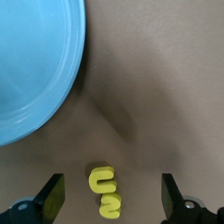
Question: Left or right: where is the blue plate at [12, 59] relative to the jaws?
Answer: left

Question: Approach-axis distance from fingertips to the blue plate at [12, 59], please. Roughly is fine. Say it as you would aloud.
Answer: one centimetre

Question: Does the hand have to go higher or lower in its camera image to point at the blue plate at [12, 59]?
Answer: up

